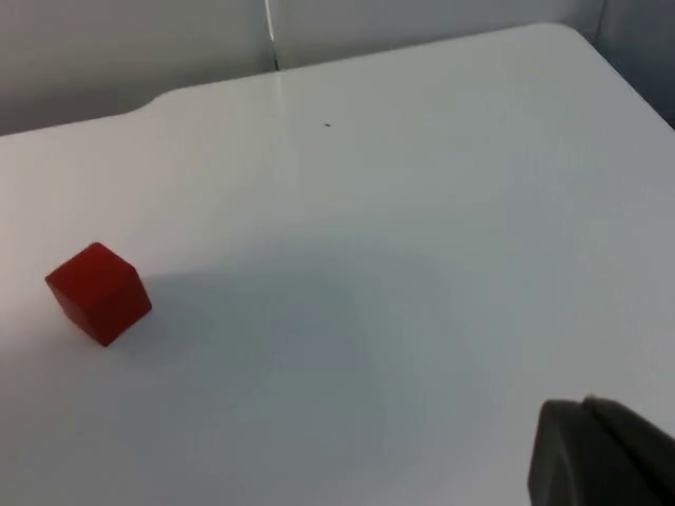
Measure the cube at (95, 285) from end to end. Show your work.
True span ≈ 6.8 cm
Edges: (73, 257), (129, 327)
Span in the image = sqrt((129 - 73)^2 + (327 - 257)^2) = 90 px
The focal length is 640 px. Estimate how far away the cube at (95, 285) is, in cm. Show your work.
Distance = focal length * true span / span in the image = 640 * 6.8 / 90 = 48.4 cm
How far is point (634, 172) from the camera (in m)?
0.591
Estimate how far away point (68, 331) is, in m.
0.513
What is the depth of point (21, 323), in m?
0.522
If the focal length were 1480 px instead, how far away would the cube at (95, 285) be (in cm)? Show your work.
Distance = focal length * true span / span in the image = 1480 * 6.8 / 90 = 111.8 cm
